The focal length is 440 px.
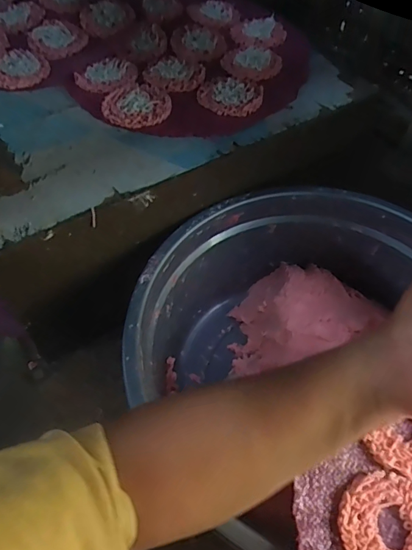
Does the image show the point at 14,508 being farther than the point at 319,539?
No

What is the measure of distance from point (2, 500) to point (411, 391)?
22.5 centimetres

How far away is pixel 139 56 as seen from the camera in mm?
573

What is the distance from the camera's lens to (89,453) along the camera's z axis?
0.238 metres

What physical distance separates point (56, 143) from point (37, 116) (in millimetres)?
53

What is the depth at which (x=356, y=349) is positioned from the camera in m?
0.270

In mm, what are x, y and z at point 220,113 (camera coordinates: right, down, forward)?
(17, -194, 523)

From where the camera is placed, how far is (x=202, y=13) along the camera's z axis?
24.77 inches

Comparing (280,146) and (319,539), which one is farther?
(280,146)

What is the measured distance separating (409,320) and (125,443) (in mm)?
180

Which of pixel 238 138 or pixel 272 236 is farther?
pixel 272 236

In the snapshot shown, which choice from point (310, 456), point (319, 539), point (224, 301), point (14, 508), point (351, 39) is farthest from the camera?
point (351, 39)

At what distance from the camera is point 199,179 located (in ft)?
1.570

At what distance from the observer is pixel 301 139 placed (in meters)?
0.532

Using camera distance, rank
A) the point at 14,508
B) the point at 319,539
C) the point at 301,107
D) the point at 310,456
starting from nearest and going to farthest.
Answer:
the point at 14,508, the point at 310,456, the point at 319,539, the point at 301,107

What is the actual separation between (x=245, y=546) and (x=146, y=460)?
0.135 meters

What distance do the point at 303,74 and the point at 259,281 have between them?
289mm

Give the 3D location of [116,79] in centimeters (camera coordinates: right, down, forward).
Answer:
(-11.3, -24.6, 54.8)

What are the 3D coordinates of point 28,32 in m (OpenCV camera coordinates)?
(-0.240, -0.329, 0.589)

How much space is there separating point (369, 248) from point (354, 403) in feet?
1.201

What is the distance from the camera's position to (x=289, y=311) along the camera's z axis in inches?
22.87

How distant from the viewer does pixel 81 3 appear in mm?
625

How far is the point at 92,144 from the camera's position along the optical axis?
1.608ft
